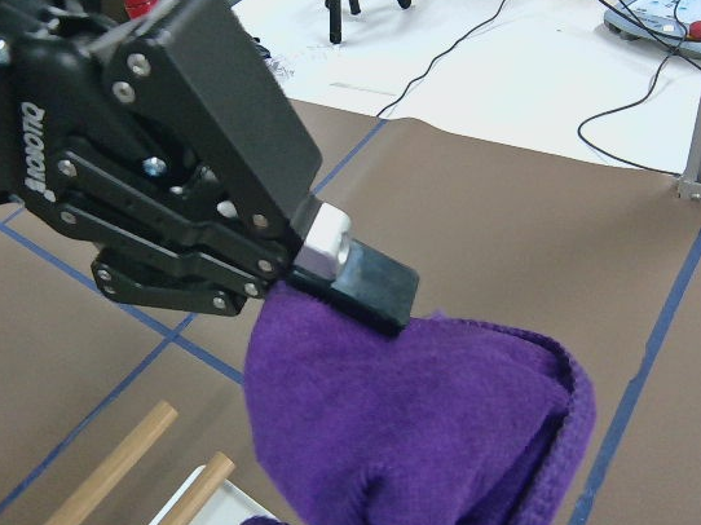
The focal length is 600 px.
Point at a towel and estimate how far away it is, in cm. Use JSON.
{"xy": [432, 422], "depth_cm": 15.2}
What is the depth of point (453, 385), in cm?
15.8
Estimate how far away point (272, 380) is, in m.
0.17
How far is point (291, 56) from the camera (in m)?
1.22
